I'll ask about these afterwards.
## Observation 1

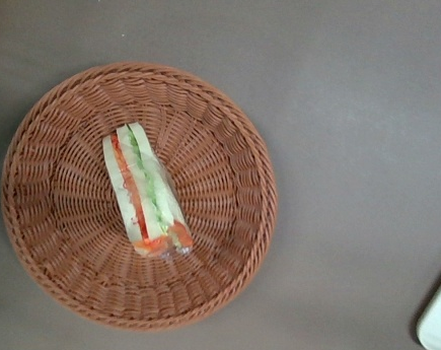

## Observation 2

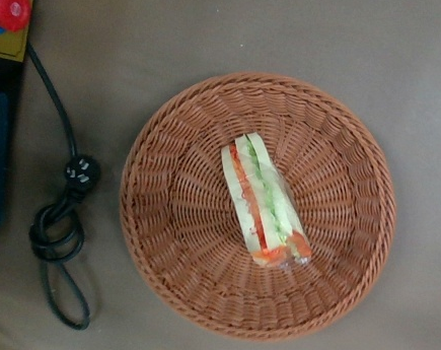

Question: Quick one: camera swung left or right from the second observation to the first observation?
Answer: Right

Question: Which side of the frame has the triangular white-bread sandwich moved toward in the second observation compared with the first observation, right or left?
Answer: Right

